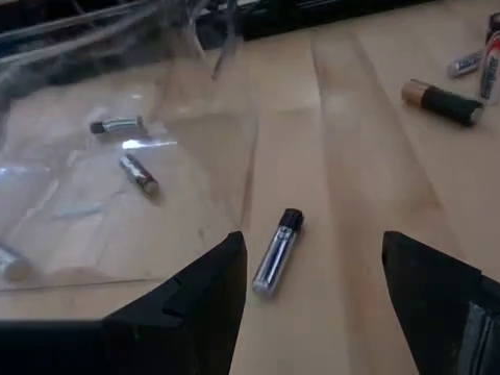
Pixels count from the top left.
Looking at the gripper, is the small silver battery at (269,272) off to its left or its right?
left
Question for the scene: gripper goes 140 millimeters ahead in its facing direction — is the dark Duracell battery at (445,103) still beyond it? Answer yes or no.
No.
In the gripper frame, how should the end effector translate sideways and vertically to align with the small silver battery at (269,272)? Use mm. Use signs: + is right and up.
-14, -26
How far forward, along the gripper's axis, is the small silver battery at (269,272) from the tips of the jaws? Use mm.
26
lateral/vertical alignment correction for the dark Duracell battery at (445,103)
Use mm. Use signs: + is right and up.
88, 36
